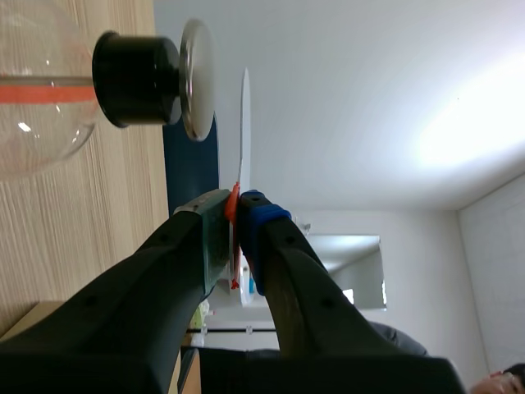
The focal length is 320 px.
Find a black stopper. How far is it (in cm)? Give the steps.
Pixel: (135, 69)
Opposite edges: (134, 36), (138, 123)
Size in the image = √((138 − 134)² + (123 − 36)²) = 87 px
Physical size ≈ 3.4 cm
Distance from the camera = focal length × physical size / size in the image = 320 × 3.4 / 87 = 12.5 cm
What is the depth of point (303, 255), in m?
0.081
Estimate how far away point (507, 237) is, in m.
2.159
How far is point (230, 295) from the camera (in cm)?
245.7
